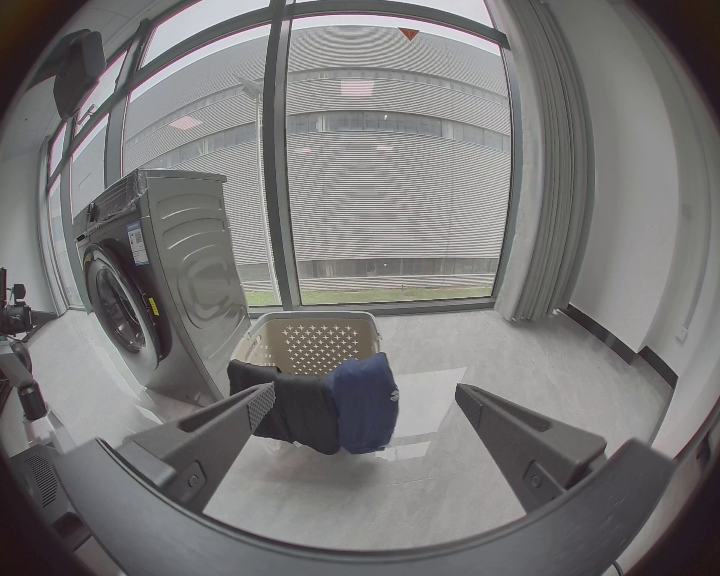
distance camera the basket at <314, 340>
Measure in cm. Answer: 65.5 cm
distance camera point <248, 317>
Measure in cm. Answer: 81.4 cm
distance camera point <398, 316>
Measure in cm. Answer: 123.7 cm
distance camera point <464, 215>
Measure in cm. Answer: 110.6 cm
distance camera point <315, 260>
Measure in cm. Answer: 116.4 cm
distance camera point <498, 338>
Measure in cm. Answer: 96.6 cm
